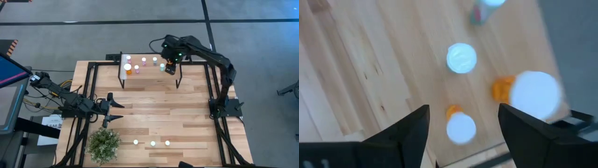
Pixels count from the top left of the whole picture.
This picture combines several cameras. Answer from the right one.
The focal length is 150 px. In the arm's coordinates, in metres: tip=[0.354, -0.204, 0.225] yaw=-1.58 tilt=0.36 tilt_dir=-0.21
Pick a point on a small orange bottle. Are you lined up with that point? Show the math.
Small orange bottle: at (460, 126)
Where the gripper would land: (453, 99)
Offset right in the picture ≈ 0.000 m
Offset up in the picture ≈ -0.018 m
Picture right, in the arm's axes = (cos(yaw), sin(yaw)) = (cos(-1.58), sin(-1.58)) = (-0.009, -1.000)
Picture up, in the arm's axes = (-sin(yaw), cos(yaw)) = (1.000, -0.009)
Move = offset right × picture right + offset up × picture up = 0.000 × (-0.009, -1.000) + (-0.018) × (1.000, -0.009) = (-0.018, 0.000) m
Target = tip + move = (0.354, -0.204) + (-0.018, 0.000) = (0.336, -0.204) m
Length of the move = √((-0.018)² + 0.000²) = 0.018 m
Lined up (within 0.02 m)? 0.018 < 0.02, so yes
